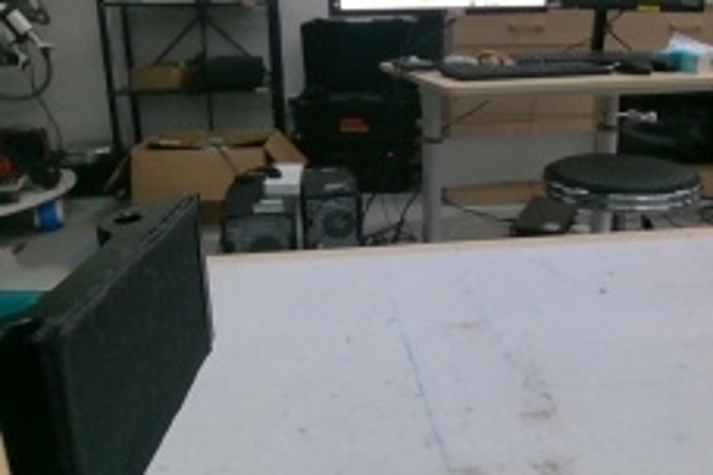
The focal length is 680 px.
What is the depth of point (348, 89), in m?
3.11
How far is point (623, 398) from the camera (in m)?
0.33
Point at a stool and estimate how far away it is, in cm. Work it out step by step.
Position in the image: (617, 185)
Edges: (548, 192), (698, 192)
Apparent size = 698 - 548 = 150 px
Physical size ≈ 28.2 cm
Depth = focal length * physical size / apparent size = 680 * 28.2 / 150 = 127.8 cm
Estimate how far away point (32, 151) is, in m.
2.88
